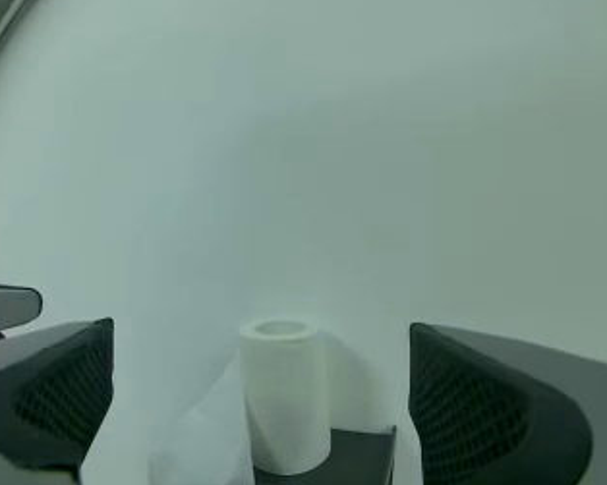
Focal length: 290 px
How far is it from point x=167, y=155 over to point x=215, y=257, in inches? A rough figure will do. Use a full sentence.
A string stretched from point x=167, y=155 to point x=215, y=257 would measure 6 inches.
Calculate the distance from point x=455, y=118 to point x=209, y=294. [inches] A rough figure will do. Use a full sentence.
As the crow flies, point x=455, y=118 to point x=209, y=294 is 11 inches.
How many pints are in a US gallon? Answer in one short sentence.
There are eight pints in a US gallon.
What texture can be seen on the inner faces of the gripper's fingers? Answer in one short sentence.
They have a criss-cross grid texture.
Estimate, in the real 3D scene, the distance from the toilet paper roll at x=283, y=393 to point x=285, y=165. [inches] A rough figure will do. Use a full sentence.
The real-world distance between the toilet paper roll at x=283, y=393 and point x=285, y=165 is approximately 7 inches.
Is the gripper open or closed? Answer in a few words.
It is open.
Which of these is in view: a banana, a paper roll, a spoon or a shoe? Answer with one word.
Roll
